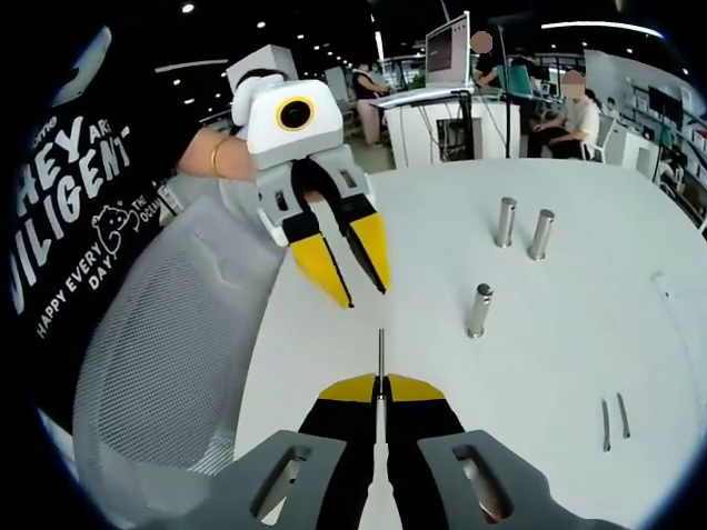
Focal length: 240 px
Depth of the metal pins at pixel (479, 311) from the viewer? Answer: ~16.1 centimetres
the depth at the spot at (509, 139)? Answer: ~136.8 centimetres
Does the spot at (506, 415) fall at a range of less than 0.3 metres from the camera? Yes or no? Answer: Yes
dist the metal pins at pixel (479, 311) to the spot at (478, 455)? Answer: ~13.8 centimetres
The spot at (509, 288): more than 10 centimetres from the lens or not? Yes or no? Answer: Yes
